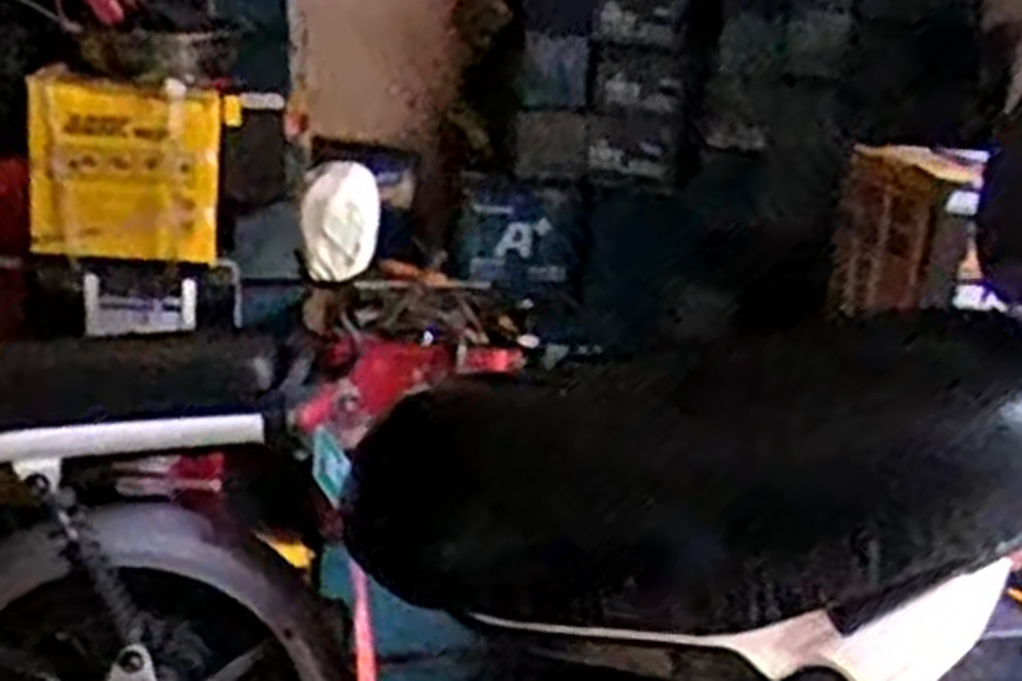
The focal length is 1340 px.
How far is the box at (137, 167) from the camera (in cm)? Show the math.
Edges: (28, 167), (221, 167)
Physical size ≈ 20.6 cm
Size in pixels = 221 - 28 = 193 px
Distance from the camera = focal length * physical size / size in pixels = 1340 * 20.6 / 193 = 143.0 cm
